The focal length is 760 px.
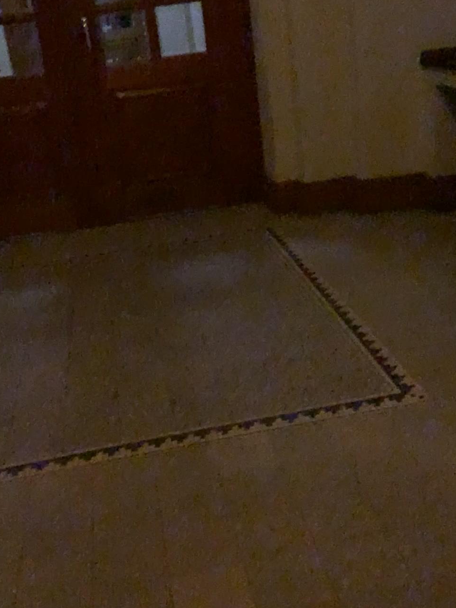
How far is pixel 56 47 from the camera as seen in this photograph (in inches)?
193

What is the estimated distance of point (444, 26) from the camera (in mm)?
4509

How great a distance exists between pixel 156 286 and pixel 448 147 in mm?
2046

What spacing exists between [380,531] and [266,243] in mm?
2689

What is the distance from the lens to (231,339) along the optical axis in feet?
11.0

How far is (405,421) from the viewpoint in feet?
8.47

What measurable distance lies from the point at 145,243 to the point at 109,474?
2.53m

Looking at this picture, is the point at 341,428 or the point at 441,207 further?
the point at 441,207

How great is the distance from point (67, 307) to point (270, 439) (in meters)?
1.72

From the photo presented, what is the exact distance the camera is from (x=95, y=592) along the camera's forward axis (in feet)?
6.53

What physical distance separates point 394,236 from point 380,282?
788mm

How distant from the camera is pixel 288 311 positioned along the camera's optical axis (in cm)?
357

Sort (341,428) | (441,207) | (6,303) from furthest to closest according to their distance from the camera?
(441,207) > (6,303) > (341,428)

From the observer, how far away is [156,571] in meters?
2.04

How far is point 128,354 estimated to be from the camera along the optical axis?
3.33 meters

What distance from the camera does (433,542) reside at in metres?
2.02

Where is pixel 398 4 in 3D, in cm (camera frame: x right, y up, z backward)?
(101, 178, -446)

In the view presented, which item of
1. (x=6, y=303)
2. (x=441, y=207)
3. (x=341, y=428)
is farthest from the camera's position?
(x=441, y=207)

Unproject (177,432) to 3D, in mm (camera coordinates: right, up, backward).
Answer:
(-178, -453, -2694)

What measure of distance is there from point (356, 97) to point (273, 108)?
535mm

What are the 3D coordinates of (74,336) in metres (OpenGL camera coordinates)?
(-0.72, -0.15, -3.57)

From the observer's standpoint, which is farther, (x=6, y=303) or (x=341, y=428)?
(x=6, y=303)
